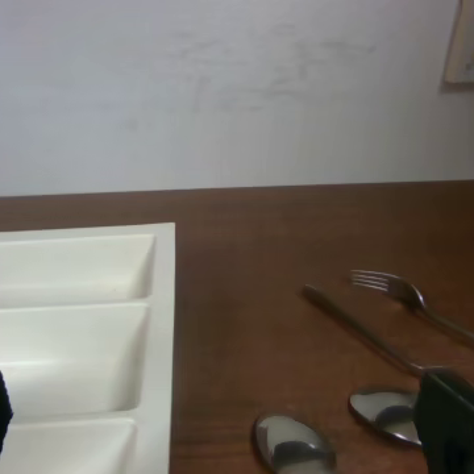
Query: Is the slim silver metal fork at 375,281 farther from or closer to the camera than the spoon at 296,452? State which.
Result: farther
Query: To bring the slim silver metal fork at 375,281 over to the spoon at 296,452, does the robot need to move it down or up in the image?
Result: down
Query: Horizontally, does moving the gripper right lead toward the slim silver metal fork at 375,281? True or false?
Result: True
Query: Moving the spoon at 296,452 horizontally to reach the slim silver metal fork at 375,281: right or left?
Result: right
